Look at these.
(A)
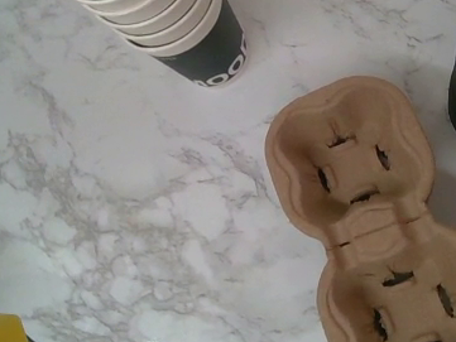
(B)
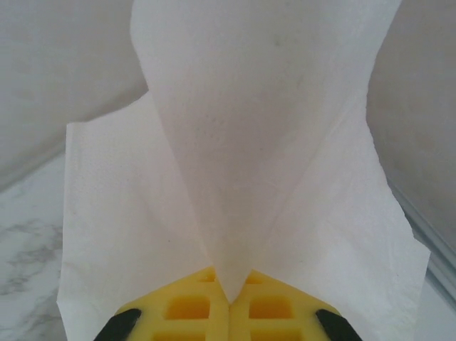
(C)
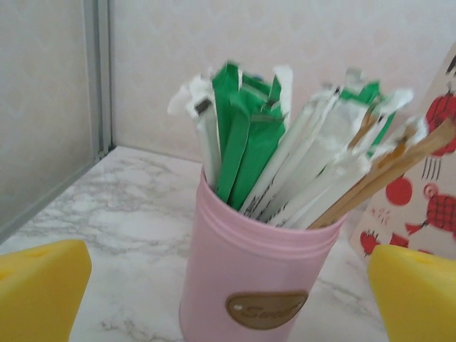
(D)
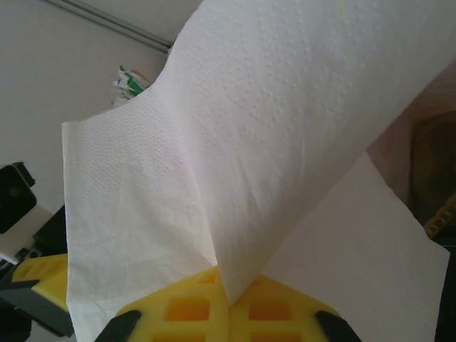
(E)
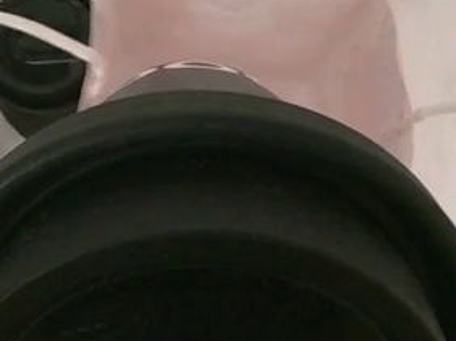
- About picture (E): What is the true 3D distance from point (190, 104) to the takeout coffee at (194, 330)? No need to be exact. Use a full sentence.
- A straight line from point (190, 104) to the takeout coffee at (194, 330) would be 1 in long.
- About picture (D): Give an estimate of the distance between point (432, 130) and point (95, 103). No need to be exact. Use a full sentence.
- The estimated distance from point (95, 103) to point (432, 130) is 32 in.
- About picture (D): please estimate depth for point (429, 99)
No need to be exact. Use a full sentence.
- The estimated depth of point (429, 99) from the camera is 10 in.
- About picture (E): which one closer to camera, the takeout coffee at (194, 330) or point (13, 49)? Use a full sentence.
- Measured from the camera, the closer of the takeout coffee at (194, 330) and point (13, 49) is the takeout coffee at (194, 330).
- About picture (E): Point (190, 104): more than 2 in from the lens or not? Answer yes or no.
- Yes
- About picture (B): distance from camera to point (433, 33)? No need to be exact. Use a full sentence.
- The depth of point (433, 33) is 9 in.
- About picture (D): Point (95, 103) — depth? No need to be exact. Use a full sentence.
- The picture puts point (95, 103) at a depth of 32 in.
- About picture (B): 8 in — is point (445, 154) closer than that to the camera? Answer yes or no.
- No
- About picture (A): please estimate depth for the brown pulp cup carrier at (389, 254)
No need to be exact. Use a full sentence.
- As far as I can tell, the brown pulp cup carrier at (389, 254) is 12 in from the camera.
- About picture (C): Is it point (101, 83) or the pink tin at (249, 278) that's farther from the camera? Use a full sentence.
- Comparing the pink tin at (249, 278) and point (101, 83), the more distant object is point (101, 83).
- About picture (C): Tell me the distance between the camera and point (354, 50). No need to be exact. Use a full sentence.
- The depth of point (354, 50) is 17 in.
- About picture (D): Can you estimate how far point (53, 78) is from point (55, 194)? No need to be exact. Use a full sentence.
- Measured in 3D, the distance from point (55, 194) to point (53, 78) is 12 in.
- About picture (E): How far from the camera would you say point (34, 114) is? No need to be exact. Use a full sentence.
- Looking through the camera, point (34, 114) is about 16 in away.
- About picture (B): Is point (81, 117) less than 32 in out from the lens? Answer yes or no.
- Yes
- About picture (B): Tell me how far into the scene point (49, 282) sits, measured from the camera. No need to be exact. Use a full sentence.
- The camera's distance to point (49, 282) comes out to 17 in.
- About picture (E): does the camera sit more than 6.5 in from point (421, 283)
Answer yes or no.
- No
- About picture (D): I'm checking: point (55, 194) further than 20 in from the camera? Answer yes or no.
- Yes
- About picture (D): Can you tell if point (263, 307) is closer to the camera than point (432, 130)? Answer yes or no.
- Yes
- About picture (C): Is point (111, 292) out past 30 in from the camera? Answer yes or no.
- No
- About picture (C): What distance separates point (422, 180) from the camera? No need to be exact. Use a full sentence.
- The picture puts point (422, 180) at a depth of 11 in.
